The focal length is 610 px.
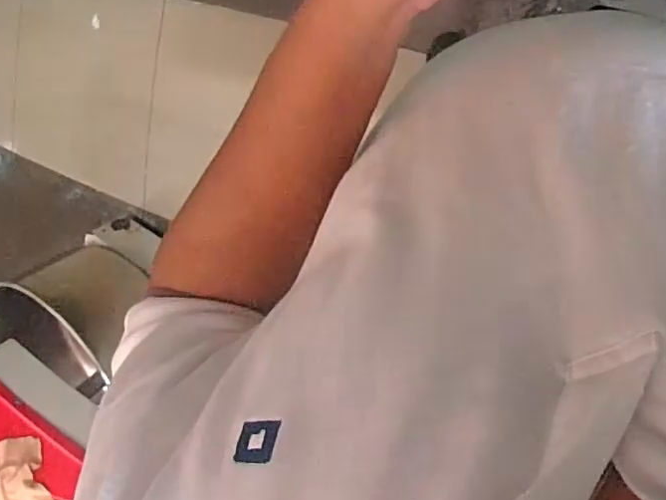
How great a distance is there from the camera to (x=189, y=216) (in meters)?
0.349

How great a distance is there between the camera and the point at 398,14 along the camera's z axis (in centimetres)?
27.8

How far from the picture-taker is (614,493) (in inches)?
5.99

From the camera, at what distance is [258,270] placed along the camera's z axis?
32.2 centimetres

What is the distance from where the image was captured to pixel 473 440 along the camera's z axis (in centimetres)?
17.2

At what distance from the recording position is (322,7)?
0.868ft

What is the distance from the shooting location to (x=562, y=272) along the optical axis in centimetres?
19.9

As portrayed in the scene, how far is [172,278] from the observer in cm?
35.3

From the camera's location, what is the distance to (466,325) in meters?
0.200
